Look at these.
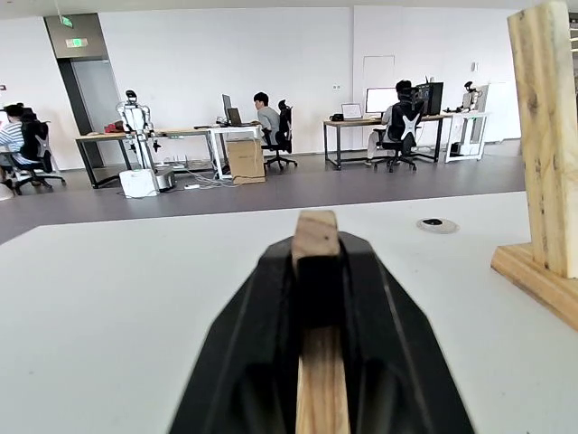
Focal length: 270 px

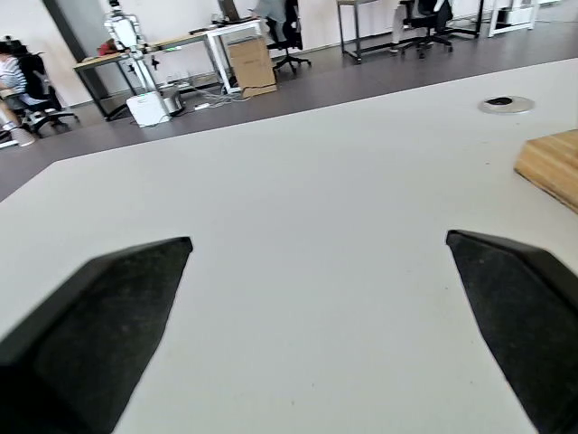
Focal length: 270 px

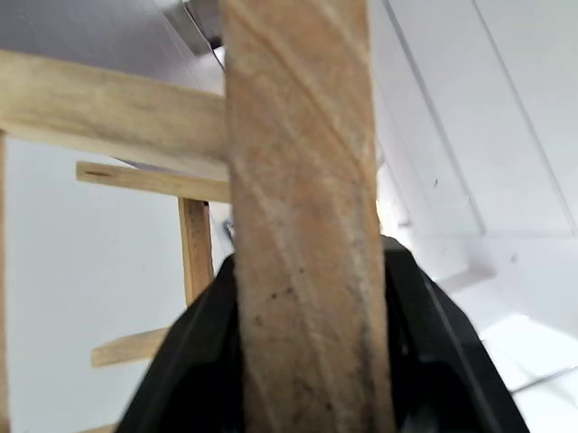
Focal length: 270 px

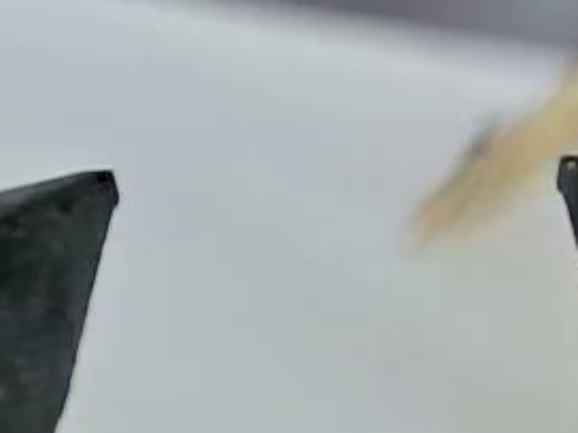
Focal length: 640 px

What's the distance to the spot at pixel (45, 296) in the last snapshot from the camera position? Maybe 8.1 cm.
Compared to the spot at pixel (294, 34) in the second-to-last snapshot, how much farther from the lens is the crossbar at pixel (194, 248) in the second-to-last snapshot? Roughly 6.9 cm.
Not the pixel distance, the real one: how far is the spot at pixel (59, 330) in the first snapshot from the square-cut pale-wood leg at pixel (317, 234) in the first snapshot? I get 28.2 cm.
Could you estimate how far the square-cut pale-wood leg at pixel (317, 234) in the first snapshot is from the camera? It's about 8.0 cm away.
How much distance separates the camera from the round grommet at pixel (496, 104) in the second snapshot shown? About 38.0 cm from the camera.
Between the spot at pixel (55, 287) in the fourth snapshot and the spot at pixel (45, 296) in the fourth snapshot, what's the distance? Roughly 0.3 cm in a straight line.
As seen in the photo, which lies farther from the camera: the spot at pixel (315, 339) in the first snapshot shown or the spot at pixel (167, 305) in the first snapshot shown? the spot at pixel (167, 305) in the first snapshot shown
